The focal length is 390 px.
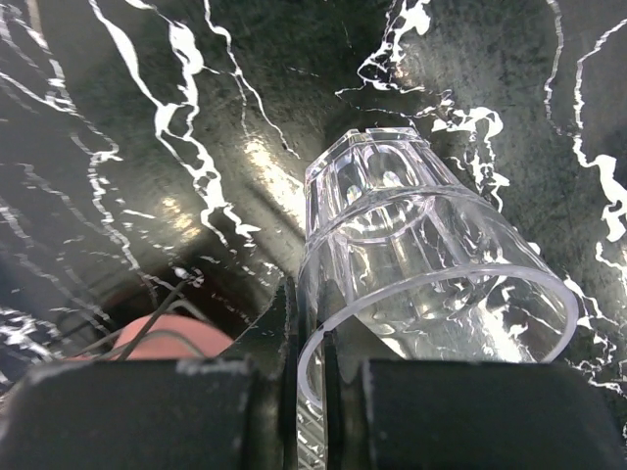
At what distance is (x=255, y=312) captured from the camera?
25.5 centimetres

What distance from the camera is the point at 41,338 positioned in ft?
0.954

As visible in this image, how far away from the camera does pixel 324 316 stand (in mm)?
114

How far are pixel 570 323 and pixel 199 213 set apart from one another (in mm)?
179

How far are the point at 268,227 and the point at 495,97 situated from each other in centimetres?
12.9

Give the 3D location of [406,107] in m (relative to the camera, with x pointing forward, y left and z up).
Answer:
(0.174, -0.040, 0.060)

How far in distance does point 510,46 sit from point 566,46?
0.072ft

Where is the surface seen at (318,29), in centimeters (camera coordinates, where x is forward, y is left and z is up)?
(16.0, -0.1, 8.8)

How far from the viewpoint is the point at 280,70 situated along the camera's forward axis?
0.170m

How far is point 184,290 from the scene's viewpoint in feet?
0.817

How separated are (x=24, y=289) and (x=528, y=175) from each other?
1.059 feet

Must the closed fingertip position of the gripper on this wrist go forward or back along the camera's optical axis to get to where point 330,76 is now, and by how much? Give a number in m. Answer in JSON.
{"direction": "forward", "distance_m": 0.021}

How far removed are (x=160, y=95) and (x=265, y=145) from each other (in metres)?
0.055

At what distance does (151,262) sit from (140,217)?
33mm

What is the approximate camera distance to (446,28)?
0.156m

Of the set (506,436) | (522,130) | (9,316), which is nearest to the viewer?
(506,436)

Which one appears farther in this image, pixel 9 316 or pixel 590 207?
pixel 9 316

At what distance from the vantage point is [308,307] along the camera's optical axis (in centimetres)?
12.4

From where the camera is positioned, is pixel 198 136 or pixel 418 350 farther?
pixel 198 136

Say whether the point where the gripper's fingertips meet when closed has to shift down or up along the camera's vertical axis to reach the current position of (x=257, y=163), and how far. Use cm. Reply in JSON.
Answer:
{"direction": "up", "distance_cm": 5.8}

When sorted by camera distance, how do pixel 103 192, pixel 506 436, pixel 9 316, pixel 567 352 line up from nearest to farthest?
pixel 506 436 < pixel 103 192 < pixel 567 352 < pixel 9 316

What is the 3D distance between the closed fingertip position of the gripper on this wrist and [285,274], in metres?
0.087

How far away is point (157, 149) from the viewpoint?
0.645 ft

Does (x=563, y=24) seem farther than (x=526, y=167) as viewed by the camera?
No

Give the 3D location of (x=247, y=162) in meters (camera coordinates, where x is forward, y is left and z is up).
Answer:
(0.196, 0.036, 0.039)

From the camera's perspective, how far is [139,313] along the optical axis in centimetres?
26.5

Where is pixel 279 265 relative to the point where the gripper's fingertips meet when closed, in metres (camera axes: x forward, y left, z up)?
(0.082, 0.021, 0.003)
